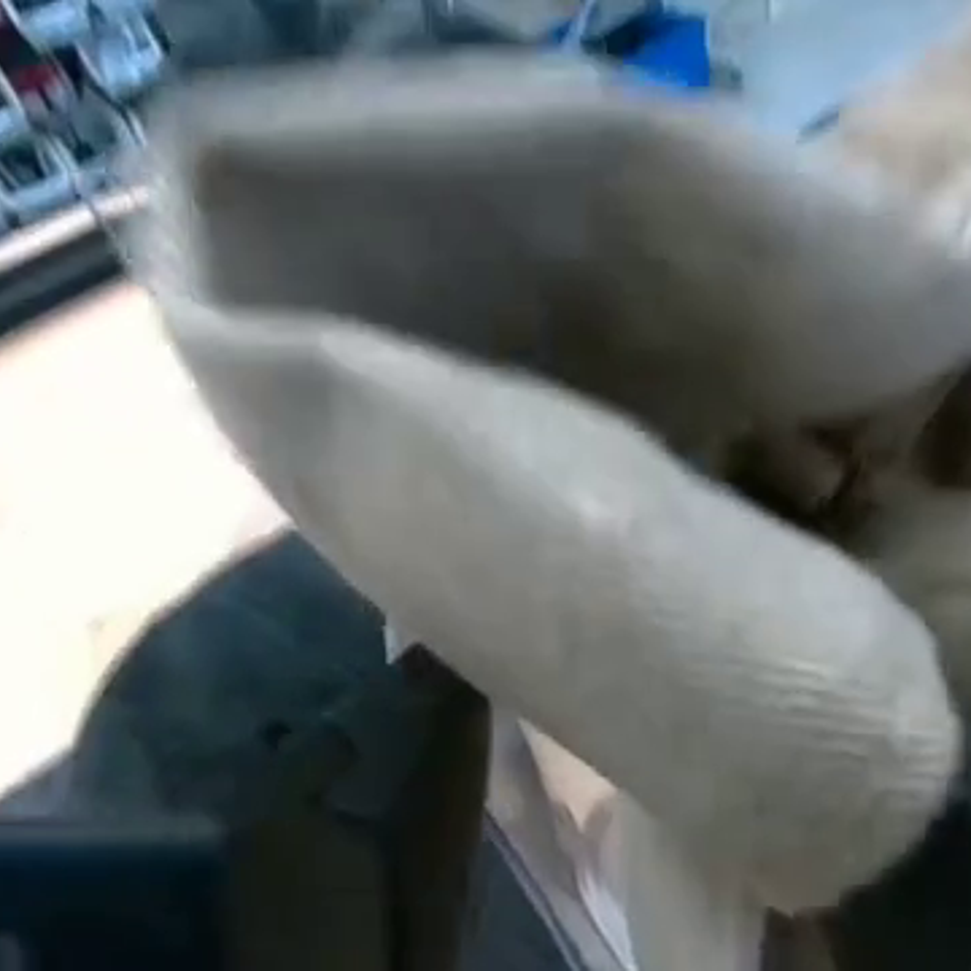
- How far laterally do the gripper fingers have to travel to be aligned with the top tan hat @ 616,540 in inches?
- left by 0.2 inches
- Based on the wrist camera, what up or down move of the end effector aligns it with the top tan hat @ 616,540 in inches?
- up by 1.2 inches
